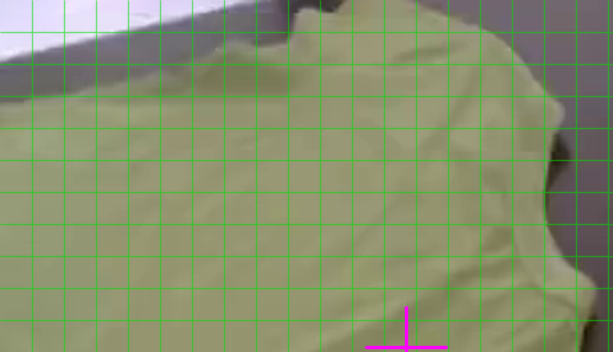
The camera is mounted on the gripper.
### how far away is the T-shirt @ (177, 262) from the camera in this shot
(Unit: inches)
17.6

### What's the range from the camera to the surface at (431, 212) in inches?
15.6

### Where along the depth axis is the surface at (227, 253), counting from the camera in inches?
17.1

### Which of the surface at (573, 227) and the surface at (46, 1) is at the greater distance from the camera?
surface at (46, 1)

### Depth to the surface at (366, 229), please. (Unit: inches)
16.0

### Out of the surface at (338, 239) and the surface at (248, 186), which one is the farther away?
surface at (248, 186)

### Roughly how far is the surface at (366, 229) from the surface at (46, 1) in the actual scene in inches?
28.9

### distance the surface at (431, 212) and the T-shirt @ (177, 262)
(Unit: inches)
6.4

